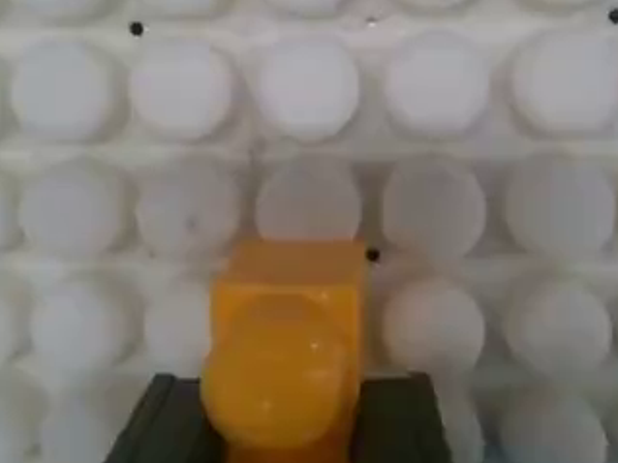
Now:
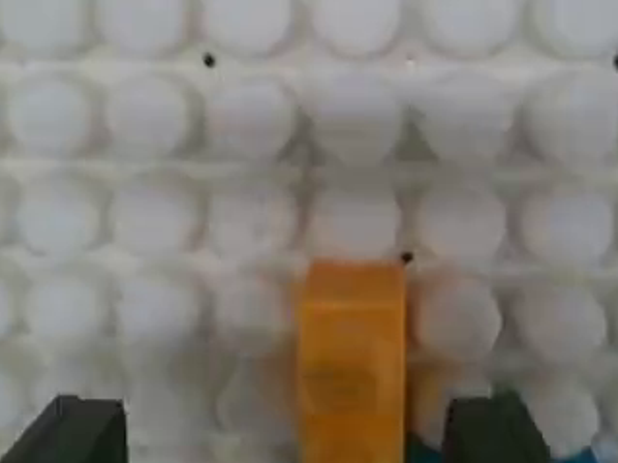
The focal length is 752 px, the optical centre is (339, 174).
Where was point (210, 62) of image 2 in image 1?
[137, 30]
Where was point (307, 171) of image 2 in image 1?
[253, 155]
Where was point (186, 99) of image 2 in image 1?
[107, 72]
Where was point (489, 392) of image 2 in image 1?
[470, 412]
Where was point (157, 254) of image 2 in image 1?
[77, 257]
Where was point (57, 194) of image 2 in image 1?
out of view
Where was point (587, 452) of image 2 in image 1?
out of view
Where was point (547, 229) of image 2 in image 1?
[536, 216]
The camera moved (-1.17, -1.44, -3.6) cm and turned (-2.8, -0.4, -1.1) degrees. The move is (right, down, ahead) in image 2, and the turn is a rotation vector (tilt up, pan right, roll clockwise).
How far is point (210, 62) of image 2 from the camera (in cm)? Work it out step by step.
Match in image 1: (137, 30)
Lens distortion: small
Without the rotation = (137, 30) rotated by (2.8, 0.4, 1.1) degrees = (144, -12)
Shift in y = -12 − 62 = -74 px
Pixels from centre = -12 − 174 = -186 px
Depth = (focal length × move down − pixels from centre × move ahead) ÷ shift = (752 × (-1.44) − (-186) × (-3.6)) ÷ (-74) = (-1082.88 − 669.6) ÷ (-74) = -1752.48 ÷ (-74) = 23.7 cm
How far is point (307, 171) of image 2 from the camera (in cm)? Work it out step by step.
Match in image 1: (253, 155)
Lens distortion: small
Without the rotation = (253, 155) rotated by (2.8, 0.4, 1.1) degrees = (259, 117)
Shift in y = 117 − 171 = -54 px
Pixels from centre = 117 − 174 = -57 px
Depth = (focal length × move down − pixels from centre × move ahead) ÷ shift = (752 × (-1.44) − (-57) × (-3.6)) ÷ (-54) = (-1082.88 − 205.2) ÷ (-54) = -1288.08 ÷ (-54) = 23.9 cm
